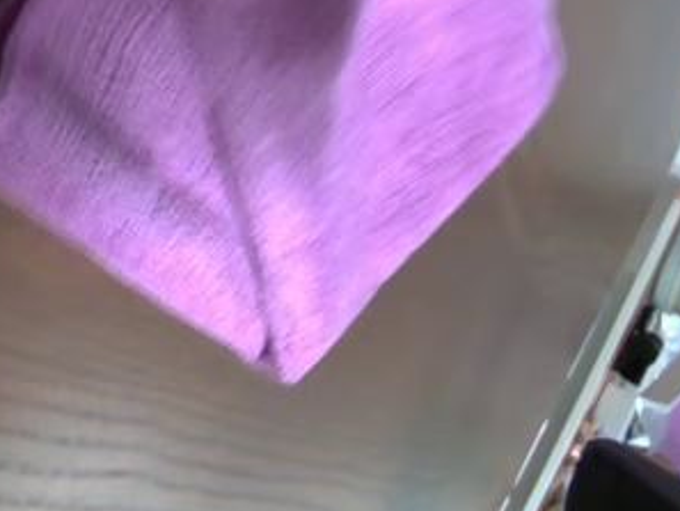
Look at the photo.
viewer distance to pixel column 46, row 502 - 19 centimetres
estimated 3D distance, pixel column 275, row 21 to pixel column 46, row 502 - 14 centimetres
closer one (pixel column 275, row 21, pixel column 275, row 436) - Pixel column 275, row 21
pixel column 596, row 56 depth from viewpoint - 46 centimetres
